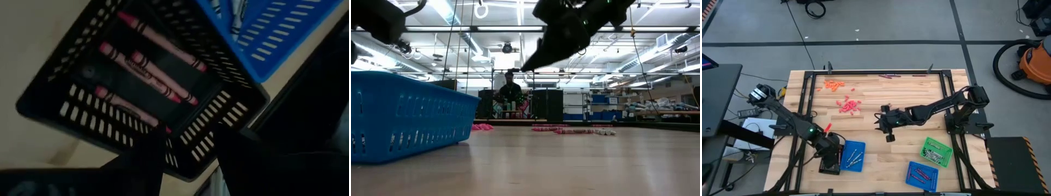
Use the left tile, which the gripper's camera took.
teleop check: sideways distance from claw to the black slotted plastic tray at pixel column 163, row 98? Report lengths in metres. Around 0.023 metres left.
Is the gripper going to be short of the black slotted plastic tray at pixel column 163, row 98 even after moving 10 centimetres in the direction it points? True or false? False
